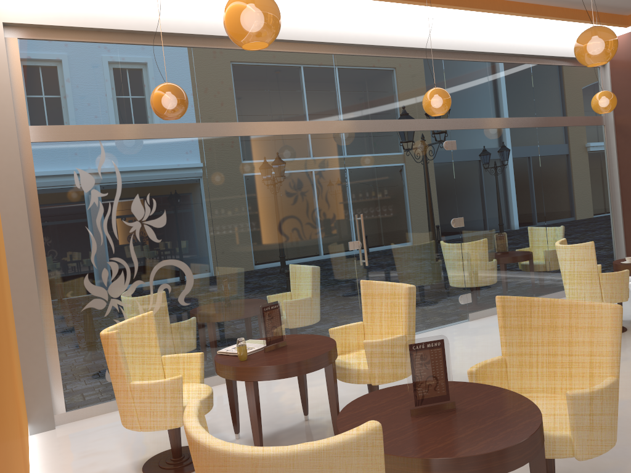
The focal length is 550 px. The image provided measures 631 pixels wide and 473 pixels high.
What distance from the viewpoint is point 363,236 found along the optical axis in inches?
249

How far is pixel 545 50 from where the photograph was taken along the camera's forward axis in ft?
25.5

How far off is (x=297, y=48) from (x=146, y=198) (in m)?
2.35

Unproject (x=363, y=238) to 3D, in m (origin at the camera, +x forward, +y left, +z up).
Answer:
(6.31, -0.56, -0.02)

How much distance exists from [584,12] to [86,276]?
7212 millimetres

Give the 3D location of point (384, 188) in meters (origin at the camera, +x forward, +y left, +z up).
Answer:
(6.54, -0.83, 0.58)

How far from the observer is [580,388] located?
2948 mm

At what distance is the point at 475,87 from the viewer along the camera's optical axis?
726cm

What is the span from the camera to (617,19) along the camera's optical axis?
7874mm

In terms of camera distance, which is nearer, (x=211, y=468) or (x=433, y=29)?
(x=211, y=468)

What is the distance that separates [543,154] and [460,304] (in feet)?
8.63

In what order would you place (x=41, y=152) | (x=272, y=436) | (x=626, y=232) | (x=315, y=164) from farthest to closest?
1. (x=626, y=232)
2. (x=315, y=164)
3. (x=41, y=152)
4. (x=272, y=436)

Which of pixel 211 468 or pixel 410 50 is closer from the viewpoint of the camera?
pixel 211 468

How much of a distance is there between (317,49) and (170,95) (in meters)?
2.40

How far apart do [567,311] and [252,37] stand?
2224 mm

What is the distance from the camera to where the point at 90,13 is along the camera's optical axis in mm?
4930

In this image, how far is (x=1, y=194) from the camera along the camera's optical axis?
4.58 m

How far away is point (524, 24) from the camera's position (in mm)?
7469

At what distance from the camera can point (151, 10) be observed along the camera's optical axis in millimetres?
5186

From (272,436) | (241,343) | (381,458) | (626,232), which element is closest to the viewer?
(381,458)

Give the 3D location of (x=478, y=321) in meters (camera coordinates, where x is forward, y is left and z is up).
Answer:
(7.05, -2.10, -1.10)

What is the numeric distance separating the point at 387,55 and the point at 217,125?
2.38 m
